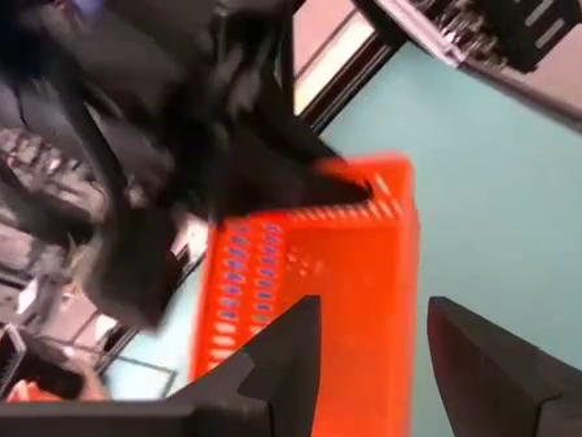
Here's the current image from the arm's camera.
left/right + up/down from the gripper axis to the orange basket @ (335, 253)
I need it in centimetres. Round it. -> Left by 1 cm, down by 3 cm
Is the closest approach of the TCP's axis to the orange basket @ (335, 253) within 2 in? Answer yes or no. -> Yes
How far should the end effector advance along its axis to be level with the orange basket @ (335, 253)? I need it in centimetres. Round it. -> 13 cm
